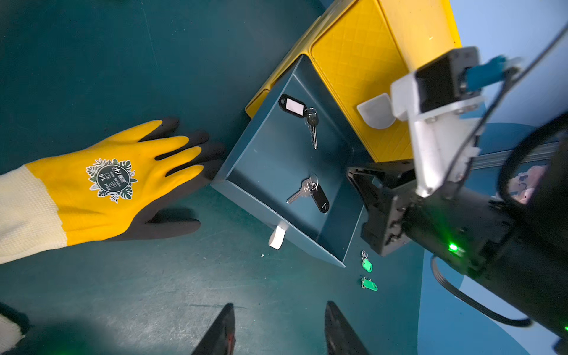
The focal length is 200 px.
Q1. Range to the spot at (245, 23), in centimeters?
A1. 33.4

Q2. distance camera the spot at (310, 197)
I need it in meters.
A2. 0.286

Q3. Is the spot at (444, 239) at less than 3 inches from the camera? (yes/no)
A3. no

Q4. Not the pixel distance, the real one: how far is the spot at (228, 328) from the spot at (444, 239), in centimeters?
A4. 14.8

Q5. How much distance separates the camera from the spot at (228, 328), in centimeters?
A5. 7.8

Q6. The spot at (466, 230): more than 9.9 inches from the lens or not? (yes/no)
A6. no

